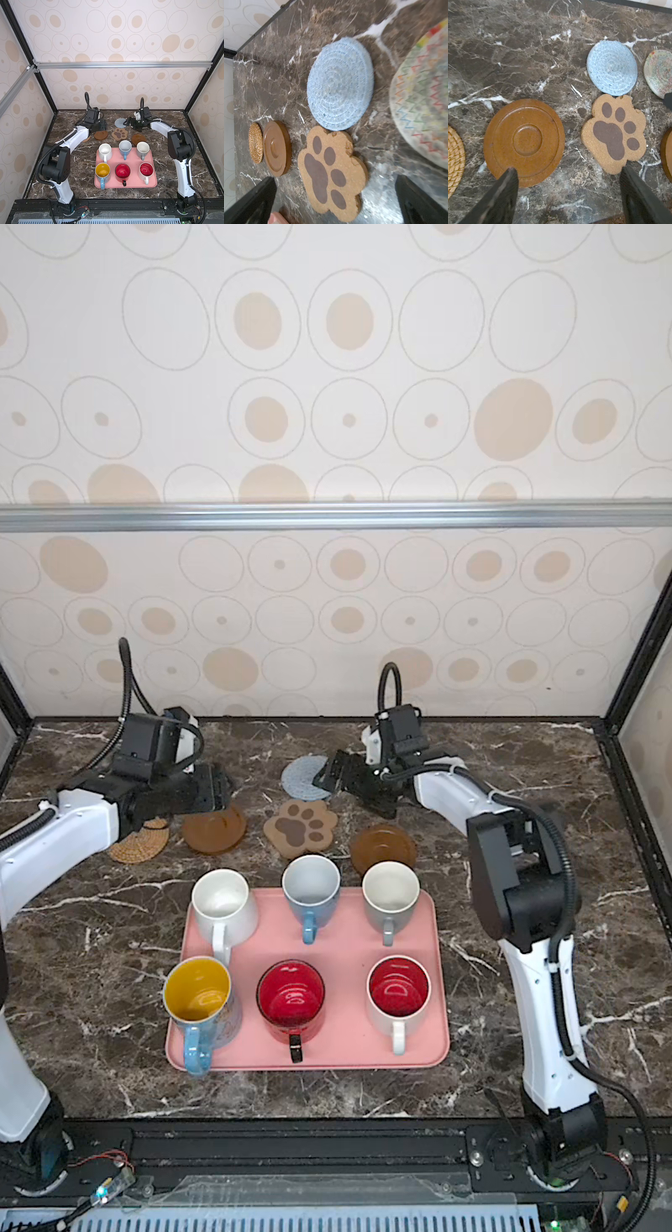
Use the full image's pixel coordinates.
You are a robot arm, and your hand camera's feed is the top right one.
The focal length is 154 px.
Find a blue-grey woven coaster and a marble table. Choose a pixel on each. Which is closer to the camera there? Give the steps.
Blue-grey woven coaster: pixel (611, 67), depth ≈ 29.1 cm
Marble table: pixel (470, 48), depth ≈ 23.4 cm
Compare the depths: 23.4 < 29.1
Closer: marble table
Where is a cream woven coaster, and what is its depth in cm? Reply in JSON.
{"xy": [665, 76], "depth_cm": 32.4}
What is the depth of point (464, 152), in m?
0.195
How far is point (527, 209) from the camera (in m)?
0.202
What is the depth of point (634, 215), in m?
0.079
